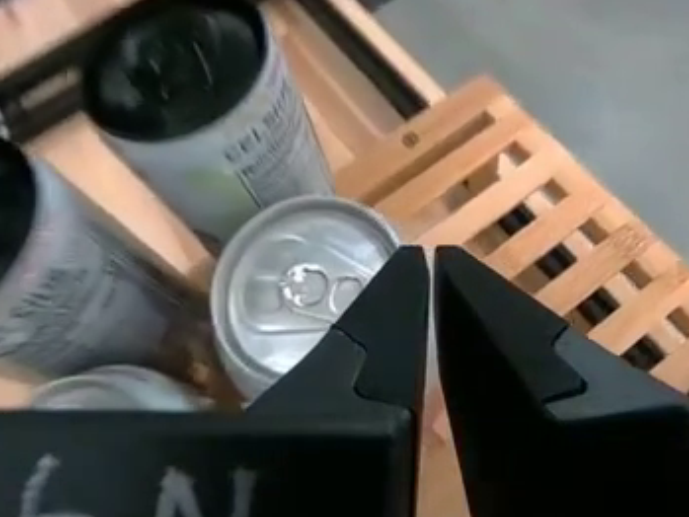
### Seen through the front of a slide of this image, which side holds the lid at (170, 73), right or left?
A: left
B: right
A

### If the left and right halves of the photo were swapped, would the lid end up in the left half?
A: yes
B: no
B

